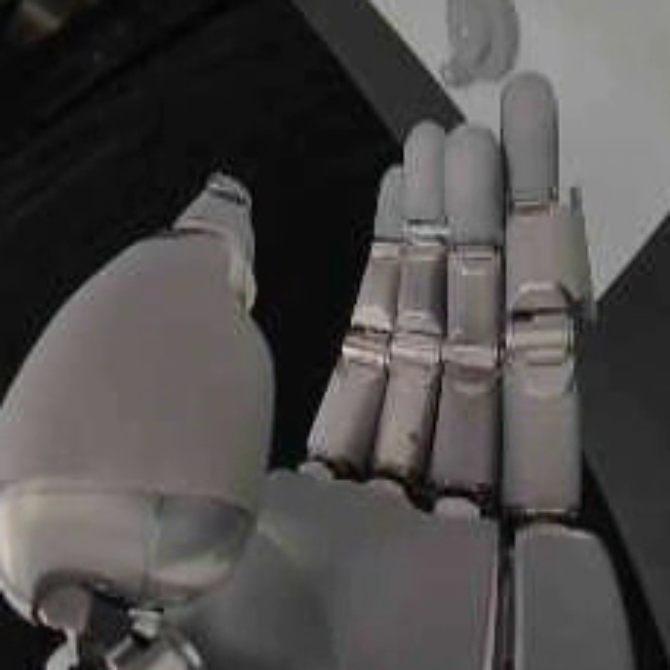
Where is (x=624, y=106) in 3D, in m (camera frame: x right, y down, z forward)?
(0.139, -0.078, 0.148)

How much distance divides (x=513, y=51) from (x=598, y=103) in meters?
0.060

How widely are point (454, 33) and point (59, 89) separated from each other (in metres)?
1.472

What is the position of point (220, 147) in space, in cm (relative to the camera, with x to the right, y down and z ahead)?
(-29.6, -38.8, 96.1)

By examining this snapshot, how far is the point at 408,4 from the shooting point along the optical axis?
0.279m

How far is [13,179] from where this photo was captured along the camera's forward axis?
43.33 inches

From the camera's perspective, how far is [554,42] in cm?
16.9

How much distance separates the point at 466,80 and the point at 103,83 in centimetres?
140.6

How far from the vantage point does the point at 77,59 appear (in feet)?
3.417

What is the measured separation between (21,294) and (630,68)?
1324 millimetres

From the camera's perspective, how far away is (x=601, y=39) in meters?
0.141

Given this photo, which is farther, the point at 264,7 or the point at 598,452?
the point at 264,7

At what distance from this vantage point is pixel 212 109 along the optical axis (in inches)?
39.56

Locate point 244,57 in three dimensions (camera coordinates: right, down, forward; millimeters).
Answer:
(-264, -662, 1047)

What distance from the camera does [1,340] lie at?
908 mm

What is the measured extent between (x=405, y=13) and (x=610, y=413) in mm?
305

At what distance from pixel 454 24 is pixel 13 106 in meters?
1.571

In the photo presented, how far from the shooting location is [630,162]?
160 millimetres

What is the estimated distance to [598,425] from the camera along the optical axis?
0.284 m
